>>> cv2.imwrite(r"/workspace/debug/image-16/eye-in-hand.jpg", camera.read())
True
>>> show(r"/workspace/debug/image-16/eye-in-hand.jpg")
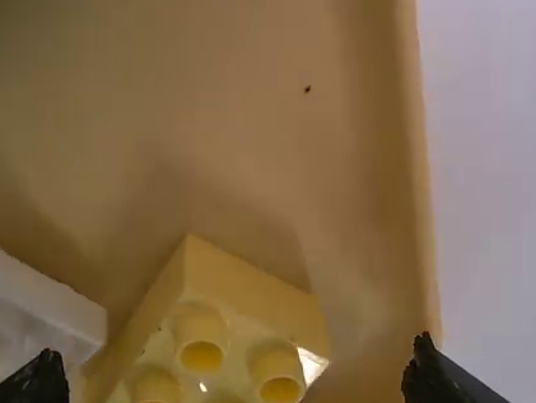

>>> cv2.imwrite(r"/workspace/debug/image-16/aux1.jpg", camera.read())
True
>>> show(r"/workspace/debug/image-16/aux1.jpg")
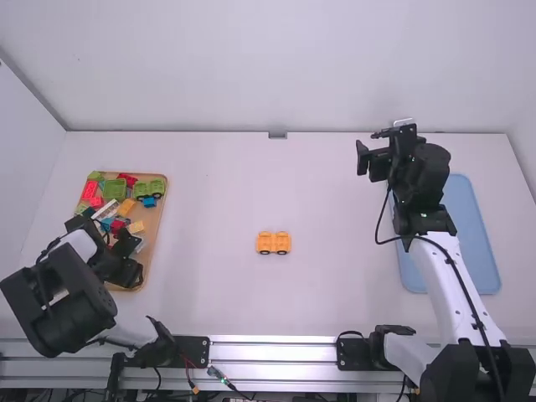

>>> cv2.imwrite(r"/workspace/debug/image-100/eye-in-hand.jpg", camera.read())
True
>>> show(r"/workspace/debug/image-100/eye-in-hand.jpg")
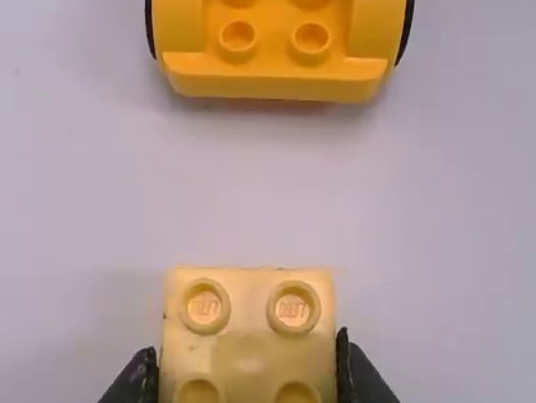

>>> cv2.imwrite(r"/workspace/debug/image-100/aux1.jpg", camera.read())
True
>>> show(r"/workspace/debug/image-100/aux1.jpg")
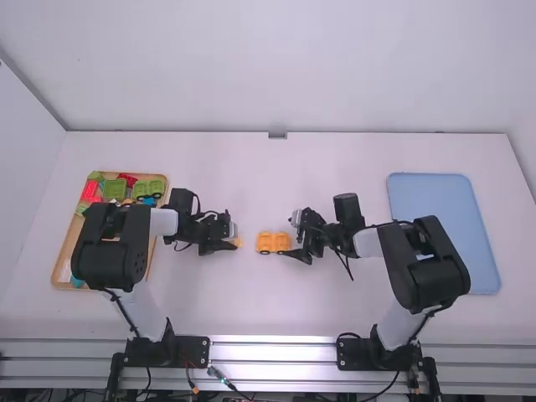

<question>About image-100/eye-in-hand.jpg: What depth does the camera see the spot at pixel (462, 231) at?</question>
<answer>approximately 12 cm</answer>
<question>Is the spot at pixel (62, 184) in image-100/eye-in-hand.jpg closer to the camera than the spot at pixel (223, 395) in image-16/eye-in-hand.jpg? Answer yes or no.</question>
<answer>no</answer>
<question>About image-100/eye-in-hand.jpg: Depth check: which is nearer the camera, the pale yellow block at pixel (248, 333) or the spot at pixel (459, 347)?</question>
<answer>the pale yellow block at pixel (248, 333)</answer>
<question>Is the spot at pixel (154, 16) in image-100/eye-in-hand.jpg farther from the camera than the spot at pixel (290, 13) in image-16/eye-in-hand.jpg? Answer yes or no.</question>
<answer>yes</answer>
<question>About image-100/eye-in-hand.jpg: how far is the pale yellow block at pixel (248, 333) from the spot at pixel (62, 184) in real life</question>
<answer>approximately 6 cm</answer>
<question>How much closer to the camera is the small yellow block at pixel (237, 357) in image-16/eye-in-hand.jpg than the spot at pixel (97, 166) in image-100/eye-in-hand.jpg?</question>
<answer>3 cm</answer>
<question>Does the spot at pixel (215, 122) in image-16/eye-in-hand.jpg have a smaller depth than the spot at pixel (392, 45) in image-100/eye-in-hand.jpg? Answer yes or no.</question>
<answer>yes</answer>
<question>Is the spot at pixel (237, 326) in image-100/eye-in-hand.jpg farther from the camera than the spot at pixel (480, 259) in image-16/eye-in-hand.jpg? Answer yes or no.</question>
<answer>no</answer>
